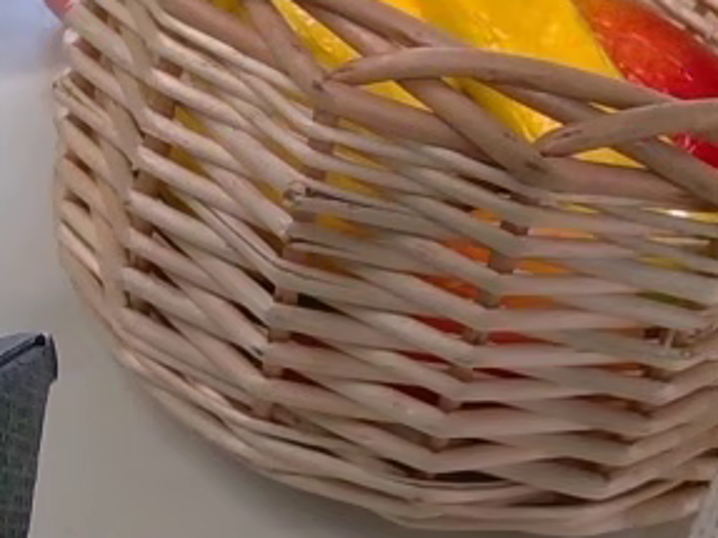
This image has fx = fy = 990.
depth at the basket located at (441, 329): 17.6 cm
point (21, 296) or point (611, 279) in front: Point (611, 279)
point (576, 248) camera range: 15.8 cm
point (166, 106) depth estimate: 17.9 cm
